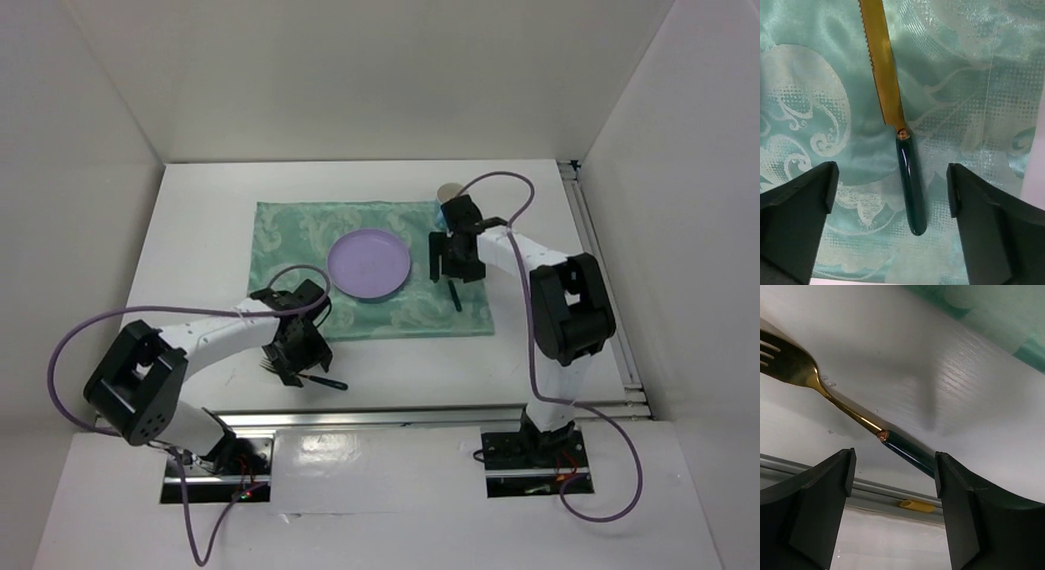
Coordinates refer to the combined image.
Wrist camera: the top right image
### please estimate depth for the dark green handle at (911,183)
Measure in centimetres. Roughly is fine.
17cm

